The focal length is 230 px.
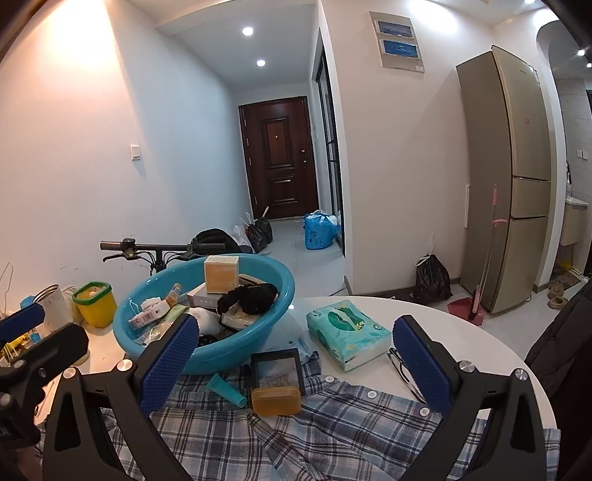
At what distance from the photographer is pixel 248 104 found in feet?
11.523

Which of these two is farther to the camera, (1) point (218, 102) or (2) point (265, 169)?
(2) point (265, 169)

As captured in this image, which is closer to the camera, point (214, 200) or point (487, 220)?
point (487, 220)

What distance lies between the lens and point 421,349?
0.075m

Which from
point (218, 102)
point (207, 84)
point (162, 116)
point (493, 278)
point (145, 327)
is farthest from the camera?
point (218, 102)

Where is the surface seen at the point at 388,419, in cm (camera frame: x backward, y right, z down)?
(-20.4, 11.3, 21.5)

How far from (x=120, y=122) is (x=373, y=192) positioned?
1.602 m

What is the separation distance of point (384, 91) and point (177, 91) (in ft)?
5.392

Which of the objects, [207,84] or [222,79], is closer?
[207,84]

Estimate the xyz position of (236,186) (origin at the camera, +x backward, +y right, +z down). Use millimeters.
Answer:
(-3226, -859, -778)

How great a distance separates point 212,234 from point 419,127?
1.426 m

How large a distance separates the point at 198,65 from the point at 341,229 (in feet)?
8.139

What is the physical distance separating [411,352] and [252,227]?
2.887 m

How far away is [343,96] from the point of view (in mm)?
1203

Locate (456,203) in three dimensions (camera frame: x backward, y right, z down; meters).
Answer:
(-1.385, 1.167, -0.280)

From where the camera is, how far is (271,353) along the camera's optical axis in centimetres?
30.0

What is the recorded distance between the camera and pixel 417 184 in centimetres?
136.4

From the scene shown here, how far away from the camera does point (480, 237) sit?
49.39 inches

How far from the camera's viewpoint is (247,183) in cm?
388.3

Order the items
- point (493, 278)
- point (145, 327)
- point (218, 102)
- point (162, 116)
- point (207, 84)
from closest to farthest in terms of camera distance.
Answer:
point (145, 327)
point (493, 278)
point (162, 116)
point (207, 84)
point (218, 102)

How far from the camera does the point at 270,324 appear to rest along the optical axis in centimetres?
28.9

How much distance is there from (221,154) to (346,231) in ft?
6.342

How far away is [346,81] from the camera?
3.824 ft
